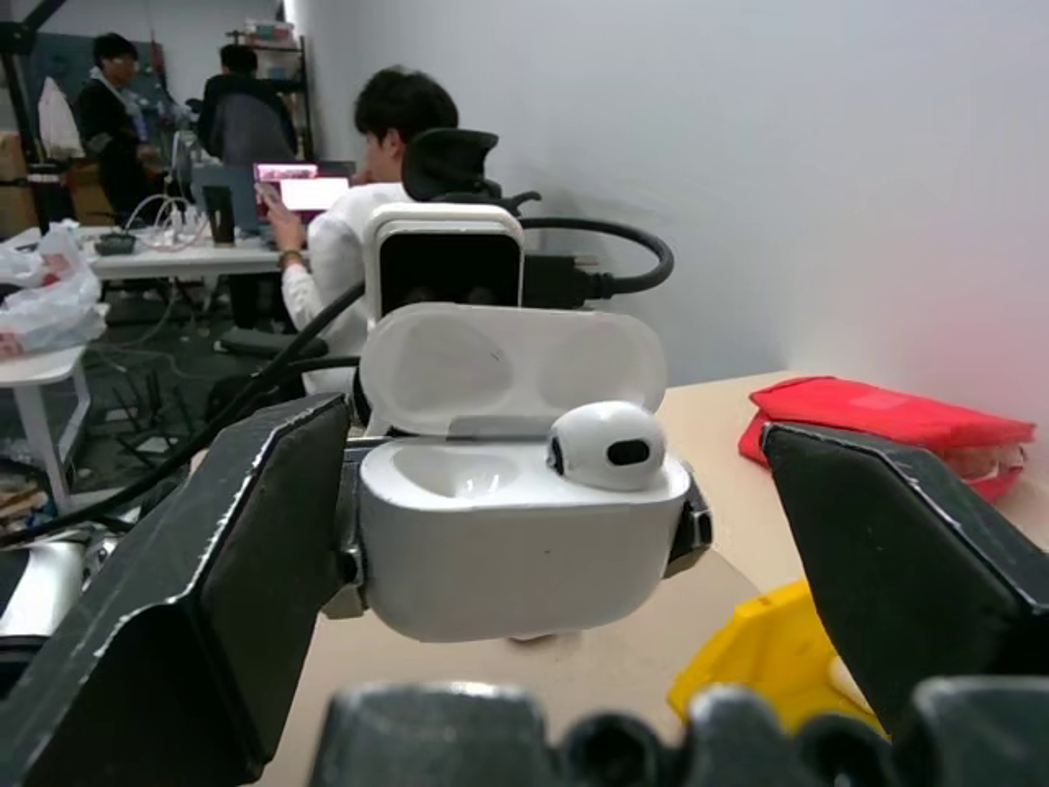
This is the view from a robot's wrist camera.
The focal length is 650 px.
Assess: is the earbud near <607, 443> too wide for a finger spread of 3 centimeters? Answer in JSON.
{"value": false}
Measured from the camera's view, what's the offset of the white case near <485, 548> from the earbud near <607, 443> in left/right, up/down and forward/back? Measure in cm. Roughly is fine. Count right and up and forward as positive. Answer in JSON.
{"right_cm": -2, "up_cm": -2, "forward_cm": 0}
